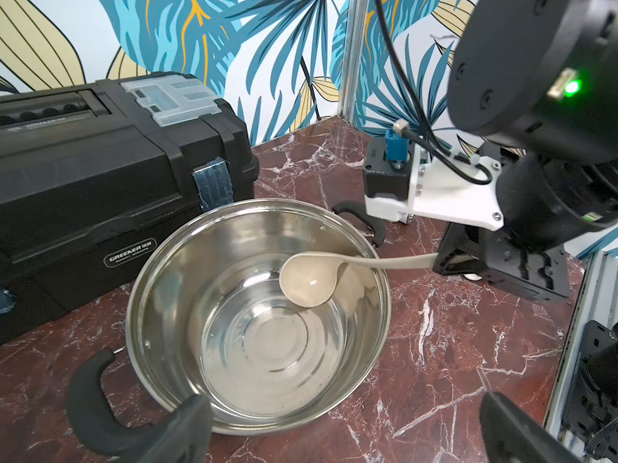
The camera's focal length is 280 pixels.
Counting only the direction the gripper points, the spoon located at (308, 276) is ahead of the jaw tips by 28.5 cm.
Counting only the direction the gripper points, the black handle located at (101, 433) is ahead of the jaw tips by 5.6 cm.
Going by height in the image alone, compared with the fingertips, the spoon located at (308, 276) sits higher.
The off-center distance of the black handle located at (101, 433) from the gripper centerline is 16.9 cm to the left.
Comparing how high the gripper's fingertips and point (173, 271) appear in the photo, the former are lower.
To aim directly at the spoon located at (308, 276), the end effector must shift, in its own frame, down.
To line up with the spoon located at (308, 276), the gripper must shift left.
